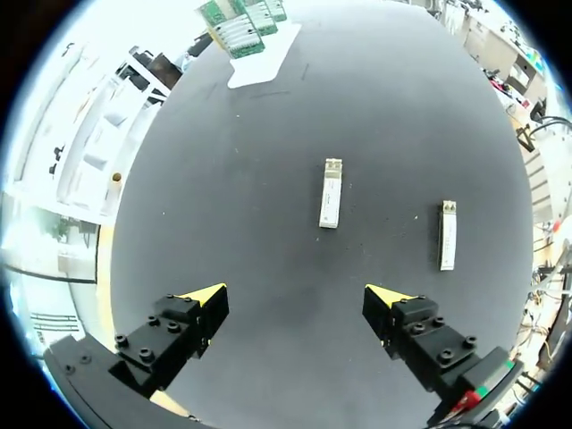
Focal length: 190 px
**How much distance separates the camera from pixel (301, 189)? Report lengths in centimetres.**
16.3 cm

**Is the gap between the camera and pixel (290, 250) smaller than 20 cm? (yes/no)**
yes

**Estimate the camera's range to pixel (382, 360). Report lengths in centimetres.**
11.2 cm

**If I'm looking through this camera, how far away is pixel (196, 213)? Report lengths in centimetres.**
19.0 cm

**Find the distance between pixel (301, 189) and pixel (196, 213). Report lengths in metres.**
0.120 m

